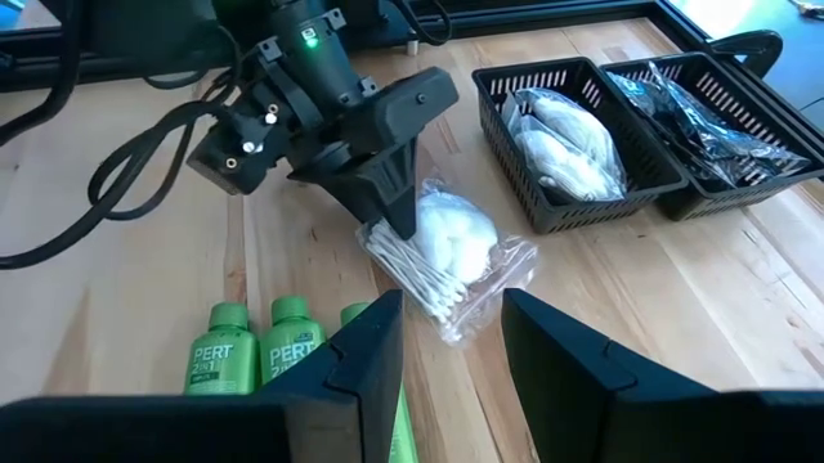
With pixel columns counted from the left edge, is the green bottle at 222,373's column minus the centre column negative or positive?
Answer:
Negative
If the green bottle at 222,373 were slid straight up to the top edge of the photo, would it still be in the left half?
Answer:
Yes
